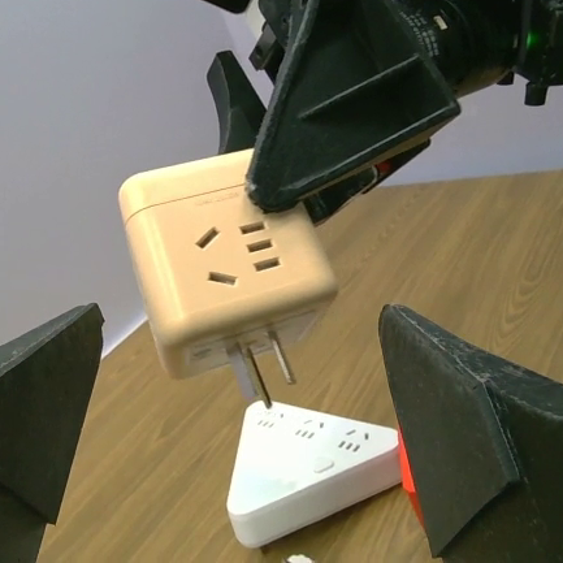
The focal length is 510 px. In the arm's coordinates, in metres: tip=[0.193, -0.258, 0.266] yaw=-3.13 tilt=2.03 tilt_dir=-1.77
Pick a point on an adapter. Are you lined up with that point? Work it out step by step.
Adapter: at (225, 265)
Going straight down, the gripper lands at: (241, 313)
Gap right in the image: about 0.000 m
Gap up in the image: about 0.009 m
Image right, in the arm's axes = (cos(yaw), sin(yaw)) = (cos(-3.13), sin(-3.13)) = (-1.000, -0.012)
Image up, in the arm's axes = (-sin(yaw), cos(yaw)) = (0.012, -1.000)
Move = gap right * image right + gap up * image up = 0.000 * (-1.000, -0.012) + 0.009 * (0.012, -1.000) = (0.000, -0.009) m
Goal = tip + move = (0.193, -0.258) + (0.000, -0.009) = (0.193, -0.267) m
Distance to move = sqrt(0.000^2 + (-0.009)^2) = 0.009 m
Lined up (within 0.02 m)? 0.009 < 0.02, so yes
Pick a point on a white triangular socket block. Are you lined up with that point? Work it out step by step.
White triangular socket block: at (317, 460)
Going straight down, the gripper lands at: (241, 313)
Gap right in the image: about -0.038 m (measured in the arm's xy plane; from this camera angle, the point appears right of the landing spot)
Gap up in the image: about 0.151 m (measured in the arm's xy plane; from this camera angle, the point appears below the landing spot)
Image right, in the arm's axes = (cos(yaw), sin(yaw)) = (cos(-3.13), sin(-3.13)) = (-1.000, -0.012)
Image up, in the arm's axes = (-sin(yaw), cos(yaw)) = (0.012, -1.000)
Move = gap right * image right + gap up * image up = -0.038 * (-1.000, -0.012) + 0.151 * (0.012, -1.000) = (0.040, -0.151) m
Goal = tip + move = (0.193, -0.258) + (0.040, -0.151) = (0.233, -0.409) m
Distance to move = sqrt(0.040^2 + (-0.151)^2) = 0.156 m
Lined up (within 0.02 m)? 0.156 >= 0.02, so no
